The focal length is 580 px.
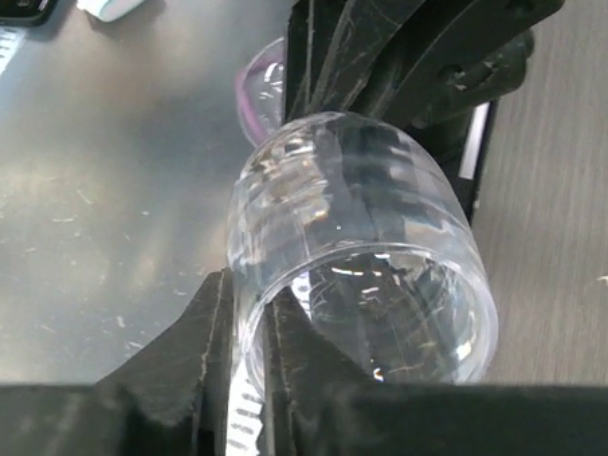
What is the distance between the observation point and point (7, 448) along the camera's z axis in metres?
0.031

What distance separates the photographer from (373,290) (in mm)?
165

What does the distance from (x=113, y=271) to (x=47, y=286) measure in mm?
57

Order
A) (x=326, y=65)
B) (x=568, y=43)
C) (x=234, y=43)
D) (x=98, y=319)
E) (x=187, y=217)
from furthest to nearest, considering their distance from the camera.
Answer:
(x=234, y=43)
(x=568, y=43)
(x=187, y=217)
(x=98, y=319)
(x=326, y=65)

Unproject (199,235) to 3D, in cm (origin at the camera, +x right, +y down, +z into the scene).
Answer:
(-8.6, 0.6, 46.6)

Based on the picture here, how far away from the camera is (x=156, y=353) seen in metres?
0.091

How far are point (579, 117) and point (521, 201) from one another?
0.297 feet

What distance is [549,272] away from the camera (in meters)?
0.428

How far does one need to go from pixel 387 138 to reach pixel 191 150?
1.149 feet

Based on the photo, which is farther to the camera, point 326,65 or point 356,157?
point 326,65

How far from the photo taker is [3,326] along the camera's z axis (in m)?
0.451

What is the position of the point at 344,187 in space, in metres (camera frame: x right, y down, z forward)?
(0.010, -0.011, 0.154)

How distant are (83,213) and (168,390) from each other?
0.447m

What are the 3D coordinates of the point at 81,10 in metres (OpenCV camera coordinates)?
(-0.226, -0.221, 0.567)

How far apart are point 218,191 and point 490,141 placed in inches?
8.84

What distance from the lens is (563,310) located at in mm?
417

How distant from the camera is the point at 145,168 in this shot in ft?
1.633

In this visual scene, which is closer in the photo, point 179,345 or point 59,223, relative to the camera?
point 179,345

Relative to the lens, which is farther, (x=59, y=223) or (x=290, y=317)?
(x=59, y=223)

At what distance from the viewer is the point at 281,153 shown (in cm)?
17.3

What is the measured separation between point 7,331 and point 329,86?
37.6 cm

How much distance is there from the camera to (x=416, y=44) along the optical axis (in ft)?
0.624

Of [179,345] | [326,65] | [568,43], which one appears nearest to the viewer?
[179,345]
